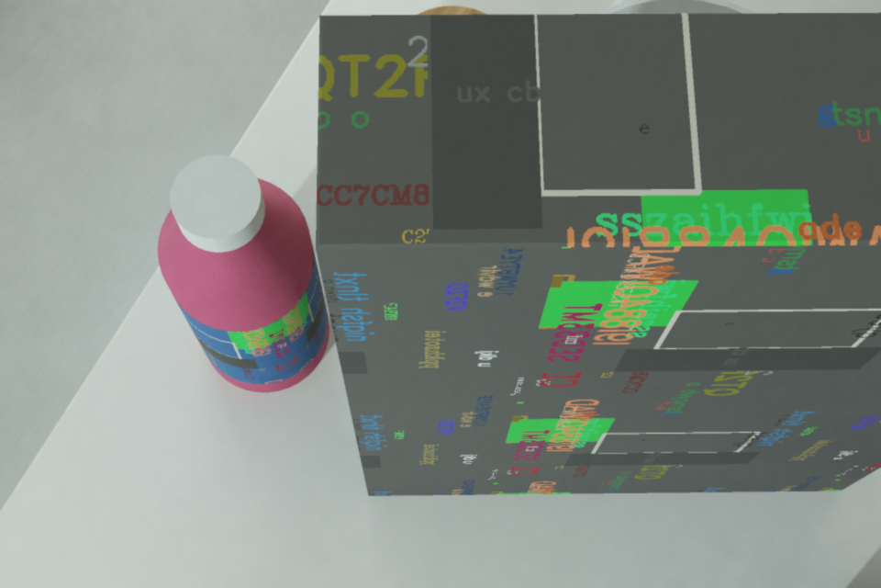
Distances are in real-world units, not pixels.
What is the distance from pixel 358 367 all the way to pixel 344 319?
0.151ft

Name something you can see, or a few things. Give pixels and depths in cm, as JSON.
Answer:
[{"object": "box", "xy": [604, 249], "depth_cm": 28.8}]

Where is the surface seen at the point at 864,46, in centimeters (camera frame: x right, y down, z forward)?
(9.4, -5.5, 30.2)

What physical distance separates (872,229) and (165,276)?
0.28 metres

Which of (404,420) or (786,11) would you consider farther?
(786,11)

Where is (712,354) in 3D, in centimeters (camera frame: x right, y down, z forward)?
(7.4, 1.6, 36.9)

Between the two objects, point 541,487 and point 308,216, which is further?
point 308,216

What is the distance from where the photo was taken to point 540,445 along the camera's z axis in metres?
0.48

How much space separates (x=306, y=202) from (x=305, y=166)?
0.02 m

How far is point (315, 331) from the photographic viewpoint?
55.5 cm

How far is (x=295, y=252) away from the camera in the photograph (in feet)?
1.60

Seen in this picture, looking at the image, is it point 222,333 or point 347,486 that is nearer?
point 222,333

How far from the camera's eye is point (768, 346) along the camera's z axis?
36.3 cm

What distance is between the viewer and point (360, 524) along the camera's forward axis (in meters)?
0.57

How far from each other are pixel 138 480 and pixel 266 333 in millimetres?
113

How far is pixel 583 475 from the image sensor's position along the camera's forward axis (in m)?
0.54

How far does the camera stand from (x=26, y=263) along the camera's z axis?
151.5cm

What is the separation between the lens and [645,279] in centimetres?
30.8
